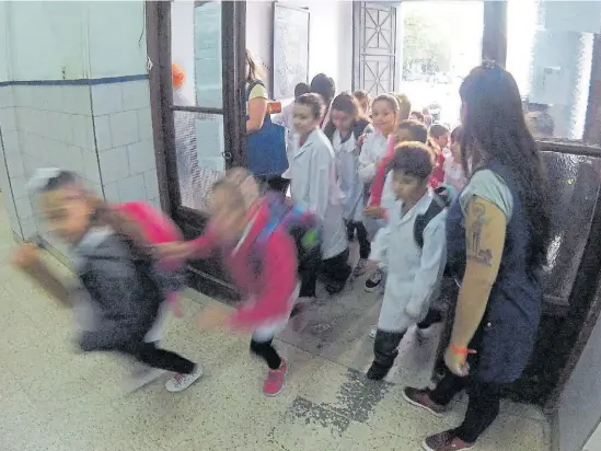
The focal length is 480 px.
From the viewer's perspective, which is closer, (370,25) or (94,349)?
(94,349)

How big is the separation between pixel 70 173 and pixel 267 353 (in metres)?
0.96

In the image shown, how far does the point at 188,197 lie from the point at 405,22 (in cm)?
643

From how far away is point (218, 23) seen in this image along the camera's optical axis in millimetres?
2225

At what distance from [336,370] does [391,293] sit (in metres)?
0.48

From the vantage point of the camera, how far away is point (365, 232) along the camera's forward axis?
9.26ft

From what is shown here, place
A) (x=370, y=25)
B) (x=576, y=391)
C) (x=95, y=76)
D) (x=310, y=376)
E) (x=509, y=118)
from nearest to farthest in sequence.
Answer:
(x=509, y=118) < (x=576, y=391) < (x=310, y=376) < (x=95, y=76) < (x=370, y=25)

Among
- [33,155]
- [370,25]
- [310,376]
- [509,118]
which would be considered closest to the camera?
[509,118]

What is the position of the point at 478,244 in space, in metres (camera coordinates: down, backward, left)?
(0.05, -1.20, -0.46)

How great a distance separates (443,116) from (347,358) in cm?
579

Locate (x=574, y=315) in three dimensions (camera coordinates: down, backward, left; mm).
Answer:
(307, -1581, -930)

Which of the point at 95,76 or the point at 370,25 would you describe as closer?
the point at 95,76

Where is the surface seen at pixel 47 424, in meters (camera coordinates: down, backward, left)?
(0.73, -1.79, 0.93)

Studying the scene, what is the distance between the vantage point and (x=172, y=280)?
5.67 ft

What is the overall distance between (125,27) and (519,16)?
5.92 feet

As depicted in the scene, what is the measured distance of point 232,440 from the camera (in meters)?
1.68

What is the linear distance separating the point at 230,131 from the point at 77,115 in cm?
92

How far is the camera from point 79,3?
2.41 meters

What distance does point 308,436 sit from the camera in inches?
66.4

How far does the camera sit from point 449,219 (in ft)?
4.58

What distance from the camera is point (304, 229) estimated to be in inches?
68.1

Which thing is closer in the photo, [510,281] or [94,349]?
[510,281]

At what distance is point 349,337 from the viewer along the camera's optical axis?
226 cm
